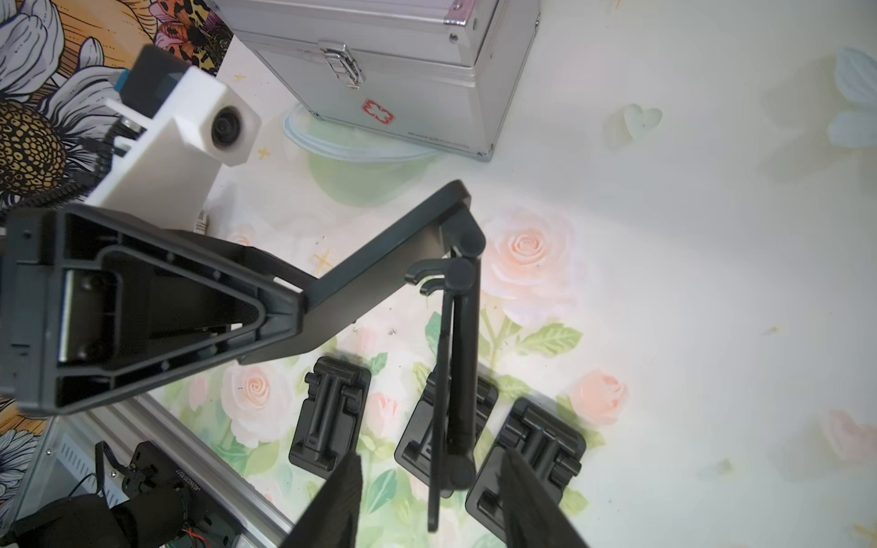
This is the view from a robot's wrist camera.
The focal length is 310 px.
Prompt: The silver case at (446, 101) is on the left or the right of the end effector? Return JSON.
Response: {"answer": "right"}

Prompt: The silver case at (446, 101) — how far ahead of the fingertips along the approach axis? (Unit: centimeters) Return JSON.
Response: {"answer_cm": 24.6}

